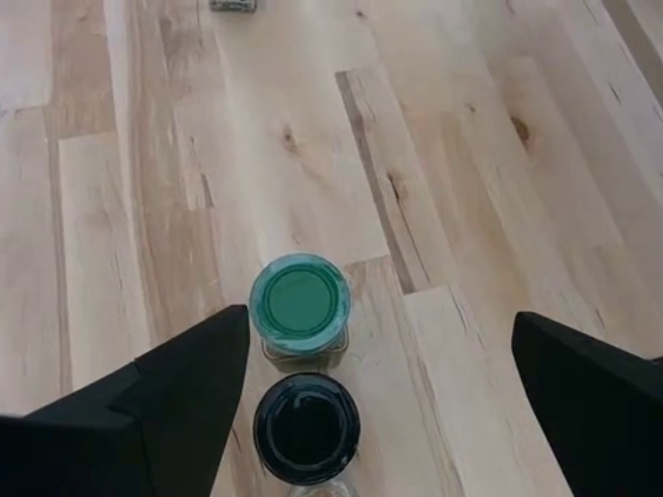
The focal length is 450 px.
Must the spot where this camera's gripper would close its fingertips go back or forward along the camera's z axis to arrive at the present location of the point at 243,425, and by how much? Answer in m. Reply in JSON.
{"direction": "forward", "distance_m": 0.170}

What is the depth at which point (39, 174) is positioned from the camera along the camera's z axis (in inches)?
13.16

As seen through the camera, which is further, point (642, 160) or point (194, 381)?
point (642, 160)

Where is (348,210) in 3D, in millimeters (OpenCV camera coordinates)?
(13, -28, 332)

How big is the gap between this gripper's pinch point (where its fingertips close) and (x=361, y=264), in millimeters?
210

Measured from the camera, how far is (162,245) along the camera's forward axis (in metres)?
0.32

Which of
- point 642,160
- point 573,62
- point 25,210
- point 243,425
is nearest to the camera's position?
point 243,425

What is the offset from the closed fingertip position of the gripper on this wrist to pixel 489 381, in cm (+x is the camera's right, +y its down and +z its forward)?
(9.2, 6.9, 18.4)

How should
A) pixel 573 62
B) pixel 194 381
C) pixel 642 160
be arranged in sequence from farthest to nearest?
pixel 573 62, pixel 642 160, pixel 194 381

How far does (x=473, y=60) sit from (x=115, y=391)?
40.2 centimetres

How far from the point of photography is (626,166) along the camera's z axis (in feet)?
1.16

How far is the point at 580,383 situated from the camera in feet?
0.26

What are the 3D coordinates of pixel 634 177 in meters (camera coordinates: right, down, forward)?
(0.243, -0.057, 0.351)

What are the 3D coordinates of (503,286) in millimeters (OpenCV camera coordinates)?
(123, 27, 316)

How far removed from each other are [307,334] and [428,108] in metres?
0.25

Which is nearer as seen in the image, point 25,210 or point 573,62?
point 25,210

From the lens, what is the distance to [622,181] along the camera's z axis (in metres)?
0.35

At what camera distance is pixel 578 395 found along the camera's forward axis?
80 mm

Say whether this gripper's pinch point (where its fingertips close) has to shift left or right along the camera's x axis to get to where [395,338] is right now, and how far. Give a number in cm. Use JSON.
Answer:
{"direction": "right", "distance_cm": 3.0}

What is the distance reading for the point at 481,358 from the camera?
29.8cm

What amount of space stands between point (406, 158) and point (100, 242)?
23.4 centimetres

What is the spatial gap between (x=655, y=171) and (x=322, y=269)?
313 millimetres

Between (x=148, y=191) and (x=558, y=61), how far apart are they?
14.25 inches

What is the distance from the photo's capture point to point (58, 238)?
317 mm

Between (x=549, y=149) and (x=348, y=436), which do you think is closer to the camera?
(x=348, y=436)

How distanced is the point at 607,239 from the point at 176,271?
0.32 meters

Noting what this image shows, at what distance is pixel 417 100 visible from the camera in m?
0.37
